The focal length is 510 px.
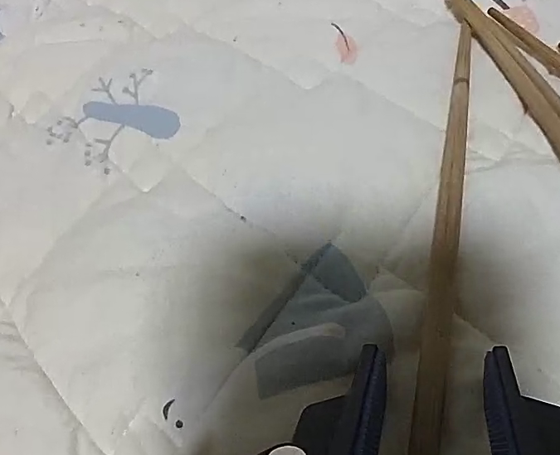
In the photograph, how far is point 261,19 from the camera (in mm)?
231

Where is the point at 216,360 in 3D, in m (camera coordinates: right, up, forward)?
(-0.018, -0.034, 0.130)

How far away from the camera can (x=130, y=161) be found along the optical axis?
17.8 centimetres

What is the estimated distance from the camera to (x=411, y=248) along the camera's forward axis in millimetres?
146

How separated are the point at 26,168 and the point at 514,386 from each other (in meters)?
0.181

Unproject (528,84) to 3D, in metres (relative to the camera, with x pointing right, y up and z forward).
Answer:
(0.097, 0.059, 0.181)

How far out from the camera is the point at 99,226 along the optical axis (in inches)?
6.34

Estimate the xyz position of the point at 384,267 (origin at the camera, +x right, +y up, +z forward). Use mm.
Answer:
(30, -11, 143)

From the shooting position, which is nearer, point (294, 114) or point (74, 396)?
point (74, 396)

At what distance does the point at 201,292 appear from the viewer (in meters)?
0.143

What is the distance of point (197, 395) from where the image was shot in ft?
0.408

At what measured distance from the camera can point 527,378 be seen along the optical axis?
0.117 metres

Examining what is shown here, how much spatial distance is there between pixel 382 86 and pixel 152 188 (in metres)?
0.096

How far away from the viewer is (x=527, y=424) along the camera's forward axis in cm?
7.8

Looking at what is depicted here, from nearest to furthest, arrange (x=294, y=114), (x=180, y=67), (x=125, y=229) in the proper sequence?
(x=125, y=229) < (x=294, y=114) < (x=180, y=67)

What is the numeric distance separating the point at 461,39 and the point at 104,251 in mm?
172

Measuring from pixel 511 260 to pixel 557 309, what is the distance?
0.020 meters

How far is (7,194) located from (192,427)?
0.115 m

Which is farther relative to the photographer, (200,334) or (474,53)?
(474,53)

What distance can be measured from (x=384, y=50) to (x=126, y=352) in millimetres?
160

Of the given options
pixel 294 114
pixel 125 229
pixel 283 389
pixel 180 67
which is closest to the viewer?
pixel 283 389

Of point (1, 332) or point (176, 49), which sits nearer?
point (1, 332)

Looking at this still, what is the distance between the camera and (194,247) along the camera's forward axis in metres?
0.153
